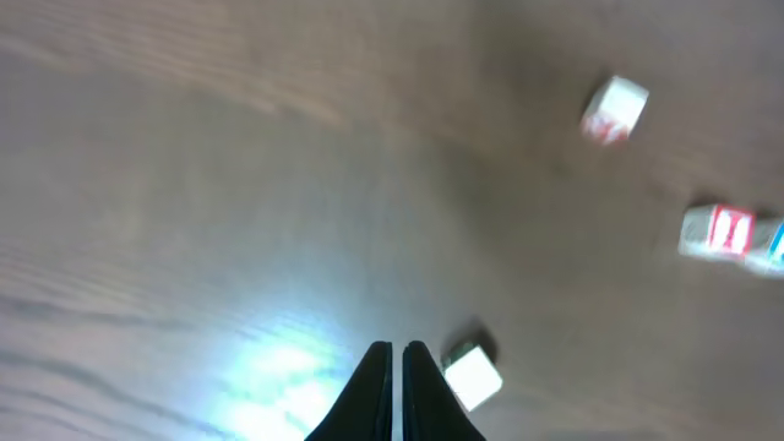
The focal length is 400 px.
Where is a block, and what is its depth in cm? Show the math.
Pixel: (616, 105)
Endpoints: (592, 99), (635, 123)
Span in the image = sqrt((635 - 592)^2 + (123 - 99)^2) = 49 px
Real span: about 3.6 cm
Distance = focal length * real span / span in the image = 400 * 3.6 / 49 = 29.4 cm
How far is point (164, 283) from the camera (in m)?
0.306
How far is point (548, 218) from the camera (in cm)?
31.3
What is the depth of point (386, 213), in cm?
31.2
